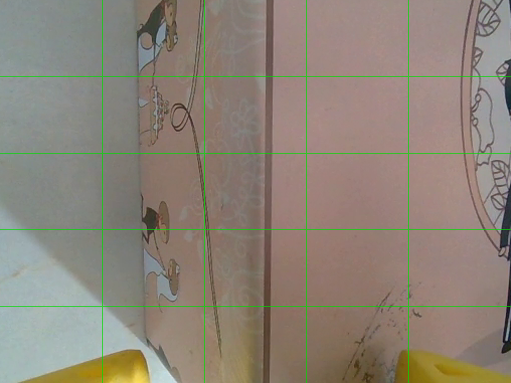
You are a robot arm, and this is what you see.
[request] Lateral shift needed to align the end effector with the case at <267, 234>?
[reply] 0.1 cm to the left
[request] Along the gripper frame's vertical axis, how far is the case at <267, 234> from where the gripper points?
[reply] 3.9 cm up
